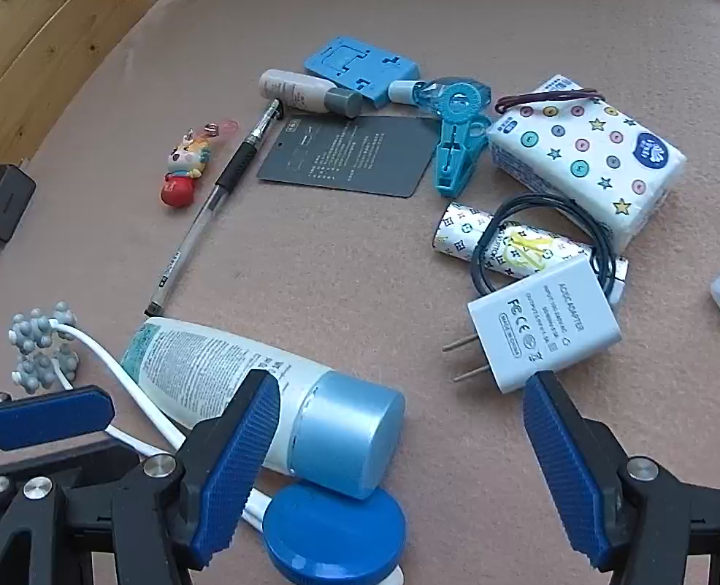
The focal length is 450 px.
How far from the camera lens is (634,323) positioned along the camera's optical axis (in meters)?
0.156

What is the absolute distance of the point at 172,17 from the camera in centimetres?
39.8

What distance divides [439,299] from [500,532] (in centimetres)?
9.8

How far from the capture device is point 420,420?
17.1 centimetres

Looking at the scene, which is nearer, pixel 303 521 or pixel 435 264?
pixel 303 521

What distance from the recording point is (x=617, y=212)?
0.487 feet

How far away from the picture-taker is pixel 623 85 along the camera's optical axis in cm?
19.7

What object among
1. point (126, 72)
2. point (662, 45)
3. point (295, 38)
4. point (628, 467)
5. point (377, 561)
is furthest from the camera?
point (126, 72)

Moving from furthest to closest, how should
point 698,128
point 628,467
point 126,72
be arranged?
point 126,72
point 698,128
point 628,467

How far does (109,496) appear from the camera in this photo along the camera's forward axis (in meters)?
0.067

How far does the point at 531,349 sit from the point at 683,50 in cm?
21.9

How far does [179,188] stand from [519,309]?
0.203 metres

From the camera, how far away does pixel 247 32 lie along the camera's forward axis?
32.4 centimetres

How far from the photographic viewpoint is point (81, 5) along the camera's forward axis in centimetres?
36.9

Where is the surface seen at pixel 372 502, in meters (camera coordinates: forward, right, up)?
(0.149, 0.003, -0.075)

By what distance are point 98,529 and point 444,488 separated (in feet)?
0.418

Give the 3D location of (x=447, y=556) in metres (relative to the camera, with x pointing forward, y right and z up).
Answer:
(0.148, 0.031, -0.100)

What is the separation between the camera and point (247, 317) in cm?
21.4

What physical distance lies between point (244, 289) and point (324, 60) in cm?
15.8

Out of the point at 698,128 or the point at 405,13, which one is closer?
the point at 698,128

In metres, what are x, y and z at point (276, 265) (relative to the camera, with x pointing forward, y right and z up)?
(0.220, -0.041, 0.013)

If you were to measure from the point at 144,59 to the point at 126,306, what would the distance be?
0.918 feet

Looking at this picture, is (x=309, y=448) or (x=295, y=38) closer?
(x=309, y=448)
